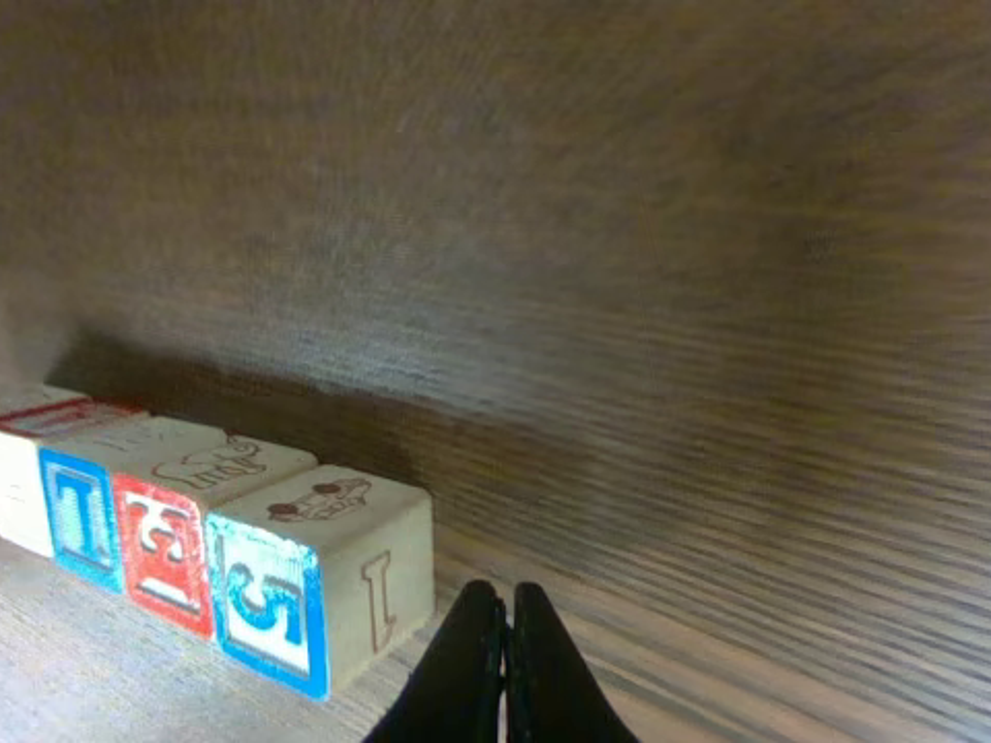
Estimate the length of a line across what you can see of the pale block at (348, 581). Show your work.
Real size ≈ 4.0 cm
Opposite edges: (211, 587), (432, 578)
Apparent size = √((432 - 211)² + (587 - 578)²) = 221 px
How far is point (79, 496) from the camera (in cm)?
13.9
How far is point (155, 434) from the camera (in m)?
0.157
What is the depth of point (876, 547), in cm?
9.3
